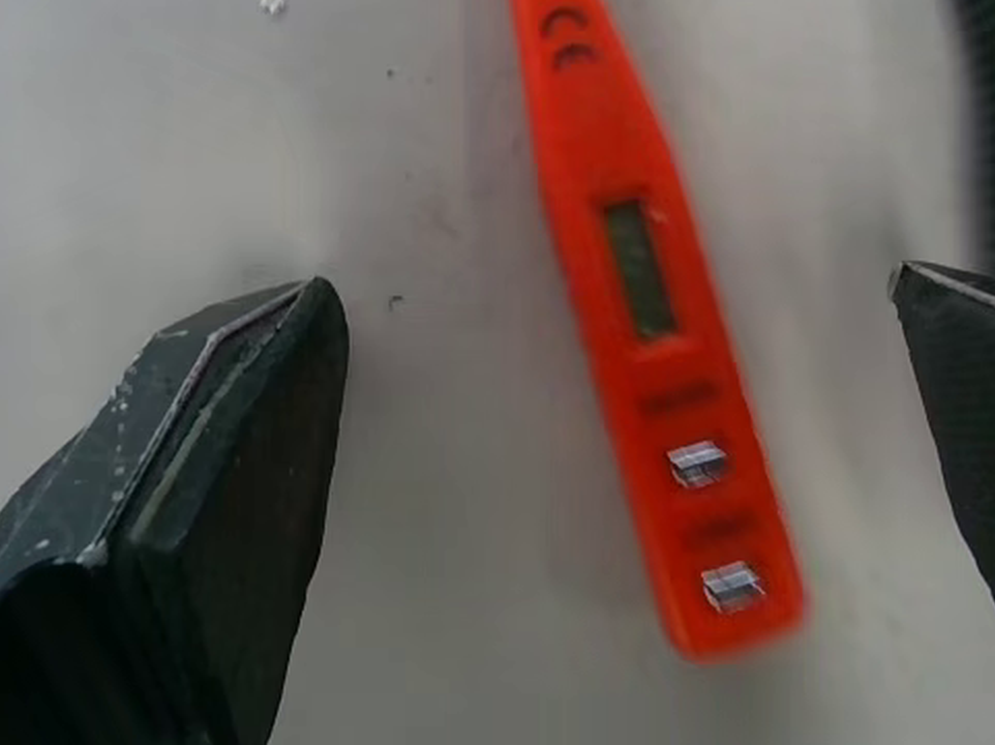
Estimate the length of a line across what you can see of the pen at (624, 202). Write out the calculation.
Physical size: about 1.6 cm
Opposite edges: (551, 224), (682, 186)
Size in pixels = sqrt((682 - 551)^2 + (224 - 186)^2) = 136 px
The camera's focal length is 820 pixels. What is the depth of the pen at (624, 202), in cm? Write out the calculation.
Distance from the camera = focal length * physical size / size in pixels = 820 * 1.6 / 136 = 9.6 cm
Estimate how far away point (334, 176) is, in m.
0.10
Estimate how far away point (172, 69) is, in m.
0.10
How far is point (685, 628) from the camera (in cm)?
9.4
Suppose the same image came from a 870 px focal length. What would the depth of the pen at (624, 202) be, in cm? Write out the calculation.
Distance from the camera = focal length * physical size / size in pixels = 870 * 1.6 / 136 = 10.2 cm
